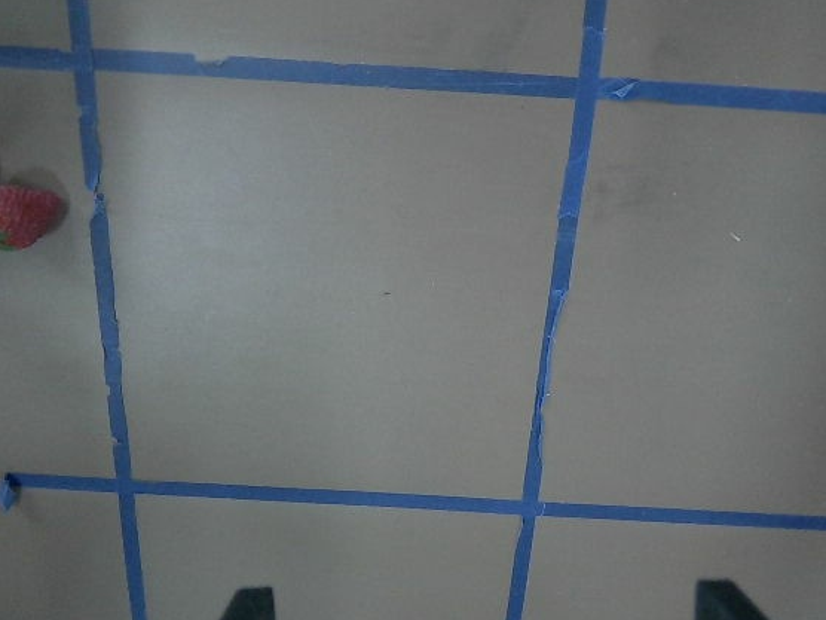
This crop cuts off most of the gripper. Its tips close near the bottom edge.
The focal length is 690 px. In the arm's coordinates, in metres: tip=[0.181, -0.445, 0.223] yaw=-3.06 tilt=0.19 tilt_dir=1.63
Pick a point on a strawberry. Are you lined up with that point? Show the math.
Strawberry: at (15, 214)
Going straight down, the gripper lands at: (455, 336)
Gap right in the picture ≈ -0.216 m
Gap up in the picture ≈ 0.073 m
Picture right, in the arm's axes = (cos(yaw), sin(yaw)) = (cos(-3.06), sin(-3.06)) = (-0.997, -0.082)
Picture up, in the arm's axes = (-sin(yaw), cos(yaw)) = (0.082, -0.997)
Move = gap right · picture right + gap up · picture up = -0.216 · (-0.997, -0.082) + 0.073 · (0.082, -0.997) = (0.221, -0.055) m
Target = tip + move = (0.181, -0.445) + (0.221, -0.055) = (0.402, -0.500) m
Length of the move = √(0.221² + (-0.055)²) = 0.228 m
Lined up (within 0.02 m)? 0.228 ≥ 0.02, so no
